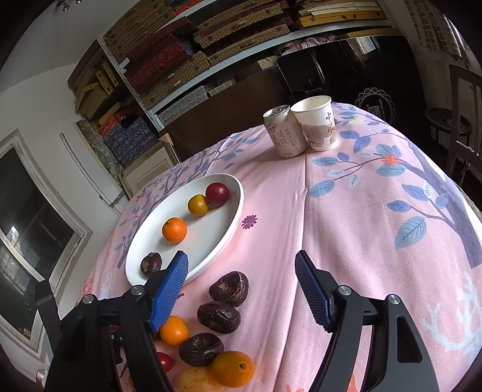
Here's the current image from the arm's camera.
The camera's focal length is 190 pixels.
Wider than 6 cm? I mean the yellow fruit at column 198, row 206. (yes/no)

no

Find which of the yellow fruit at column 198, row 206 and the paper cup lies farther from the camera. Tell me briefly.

the yellow fruit

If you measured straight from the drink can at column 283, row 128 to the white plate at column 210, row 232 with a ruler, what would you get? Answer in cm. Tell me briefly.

I get 21.3 cm.

